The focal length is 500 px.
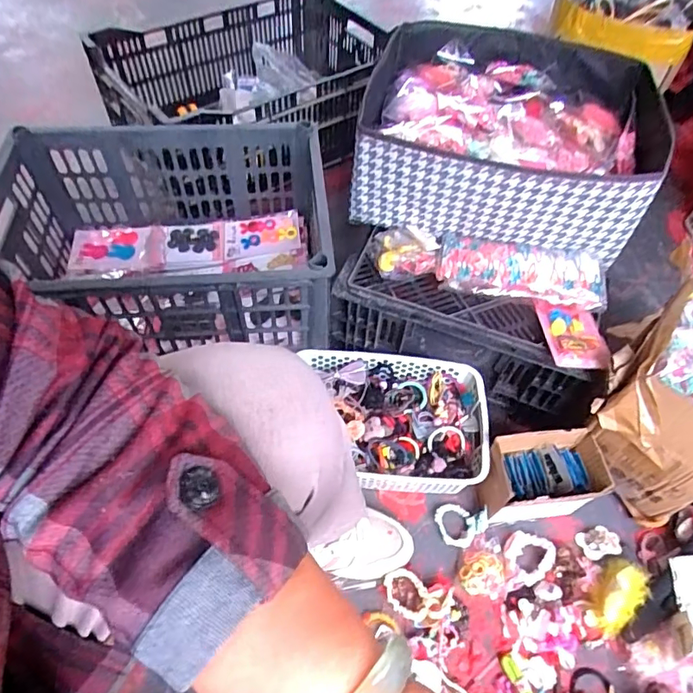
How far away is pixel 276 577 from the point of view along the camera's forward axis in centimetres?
20.4

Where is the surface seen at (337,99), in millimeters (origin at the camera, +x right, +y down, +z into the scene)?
(-19, -508, 1029)

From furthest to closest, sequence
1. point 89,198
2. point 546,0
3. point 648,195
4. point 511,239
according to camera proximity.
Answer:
point 546,0, point 89,198, point 511,239, point 648,195

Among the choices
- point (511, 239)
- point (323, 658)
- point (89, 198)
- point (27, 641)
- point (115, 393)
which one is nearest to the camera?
point (323, 658)

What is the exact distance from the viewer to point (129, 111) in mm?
1085

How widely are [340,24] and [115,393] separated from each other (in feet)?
4.199

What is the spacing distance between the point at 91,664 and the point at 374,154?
0.627m

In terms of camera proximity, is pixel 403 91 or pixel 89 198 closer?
pixel 403 91

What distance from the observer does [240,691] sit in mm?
200

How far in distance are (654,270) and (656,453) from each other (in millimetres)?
614

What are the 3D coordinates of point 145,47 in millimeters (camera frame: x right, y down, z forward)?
(-505, -750, 1256)

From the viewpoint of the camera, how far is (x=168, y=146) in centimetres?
86.3

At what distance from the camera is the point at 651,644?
0.640 meters

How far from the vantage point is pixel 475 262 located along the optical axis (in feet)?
2.342

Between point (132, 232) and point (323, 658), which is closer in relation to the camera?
point (323, 658)

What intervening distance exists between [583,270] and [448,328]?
20.5 cm

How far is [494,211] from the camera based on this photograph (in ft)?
2.279

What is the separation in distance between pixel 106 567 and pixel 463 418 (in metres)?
0.610

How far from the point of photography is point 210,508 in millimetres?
213

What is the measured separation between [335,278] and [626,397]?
1.372ft

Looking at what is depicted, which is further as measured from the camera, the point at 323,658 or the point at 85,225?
the point at 85,225

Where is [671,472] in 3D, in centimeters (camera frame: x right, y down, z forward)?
(40.7, 15.7, 62.5)

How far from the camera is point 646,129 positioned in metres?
0.727
